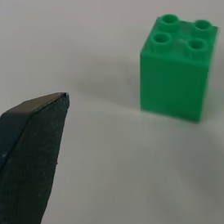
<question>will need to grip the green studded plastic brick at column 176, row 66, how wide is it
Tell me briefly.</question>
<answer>1.3in, roughly.</answer>
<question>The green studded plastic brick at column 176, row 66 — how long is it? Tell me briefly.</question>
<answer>1.9in or so.</answer>
